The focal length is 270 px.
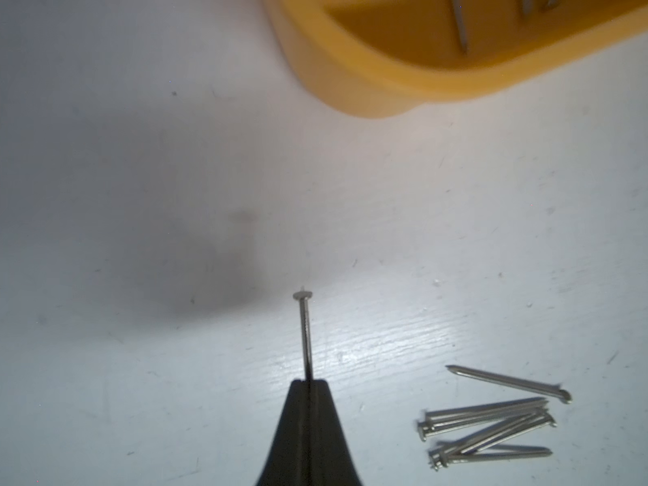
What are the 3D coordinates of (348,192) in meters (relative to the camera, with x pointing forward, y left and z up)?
(0.132, -0.012, 0.023)

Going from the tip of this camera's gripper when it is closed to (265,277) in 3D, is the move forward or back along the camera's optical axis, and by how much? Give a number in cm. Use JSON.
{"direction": "forward", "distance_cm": 3.6}

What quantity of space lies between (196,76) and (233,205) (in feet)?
0.18

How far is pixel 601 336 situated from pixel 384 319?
13.3cm

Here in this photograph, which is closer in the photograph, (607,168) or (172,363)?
(172,363)

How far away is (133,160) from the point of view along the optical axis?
0.12 metres

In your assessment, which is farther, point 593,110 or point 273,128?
point 593,110

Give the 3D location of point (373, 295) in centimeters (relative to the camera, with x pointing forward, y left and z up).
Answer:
(14.1, -2.5, -2.5)

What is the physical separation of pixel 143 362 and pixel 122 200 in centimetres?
7.3

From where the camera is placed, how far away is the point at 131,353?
128 mm

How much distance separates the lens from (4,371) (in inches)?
4.76

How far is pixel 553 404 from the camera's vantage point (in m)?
0.17

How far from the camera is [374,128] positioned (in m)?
0.13

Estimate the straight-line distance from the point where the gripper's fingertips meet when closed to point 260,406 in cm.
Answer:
6.1

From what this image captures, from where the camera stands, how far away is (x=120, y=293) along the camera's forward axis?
123mm

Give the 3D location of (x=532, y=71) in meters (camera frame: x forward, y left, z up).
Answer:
(0.067, -0.051, 0.039)

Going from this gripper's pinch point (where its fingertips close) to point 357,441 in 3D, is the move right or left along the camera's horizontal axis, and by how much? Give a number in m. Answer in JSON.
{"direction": "right", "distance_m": 0.021}

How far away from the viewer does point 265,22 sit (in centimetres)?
11.7

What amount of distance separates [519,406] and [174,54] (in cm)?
24.6

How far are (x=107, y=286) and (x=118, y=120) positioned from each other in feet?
0.23

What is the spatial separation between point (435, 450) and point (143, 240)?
18.8 centimetres

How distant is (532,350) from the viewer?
16.0cm

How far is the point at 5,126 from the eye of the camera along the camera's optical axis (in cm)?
10.8

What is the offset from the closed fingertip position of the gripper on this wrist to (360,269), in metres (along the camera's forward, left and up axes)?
(0.042, -0.021, 0.036)
